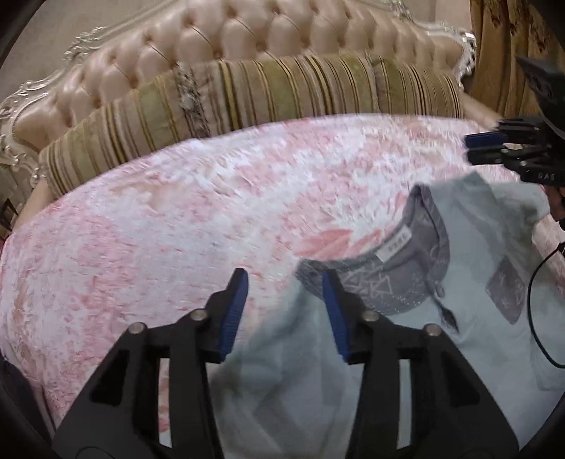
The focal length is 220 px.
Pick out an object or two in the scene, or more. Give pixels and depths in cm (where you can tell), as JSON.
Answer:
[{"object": "pale blue shirt", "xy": [406, 360]}, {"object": "collar", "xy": [395, 282], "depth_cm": 14.1}, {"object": "pink flowered bedspread", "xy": [159, 229], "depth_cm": 18.0}]

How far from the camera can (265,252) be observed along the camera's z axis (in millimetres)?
166

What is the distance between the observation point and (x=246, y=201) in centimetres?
20.0

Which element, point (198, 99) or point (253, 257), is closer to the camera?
point (253, 257)

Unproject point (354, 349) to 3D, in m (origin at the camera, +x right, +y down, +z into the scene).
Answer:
(0.024, 0.045, 0.064)

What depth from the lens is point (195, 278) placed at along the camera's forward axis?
5.97 inches

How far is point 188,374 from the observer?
4.8cm

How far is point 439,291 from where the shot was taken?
0.427 ft

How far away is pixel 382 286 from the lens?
0.461 feet

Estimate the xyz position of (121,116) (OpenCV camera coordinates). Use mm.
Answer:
(-394, -248, 364)

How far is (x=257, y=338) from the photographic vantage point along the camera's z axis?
121 millimetres

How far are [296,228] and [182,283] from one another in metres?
0.102

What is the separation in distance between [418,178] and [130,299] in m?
0.319

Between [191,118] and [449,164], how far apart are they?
1.754 ft

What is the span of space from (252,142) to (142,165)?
15.6 centimetres

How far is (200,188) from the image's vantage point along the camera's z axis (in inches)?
8.31

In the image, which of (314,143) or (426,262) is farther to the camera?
(314,143)

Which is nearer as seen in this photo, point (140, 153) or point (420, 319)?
point (420, 319)
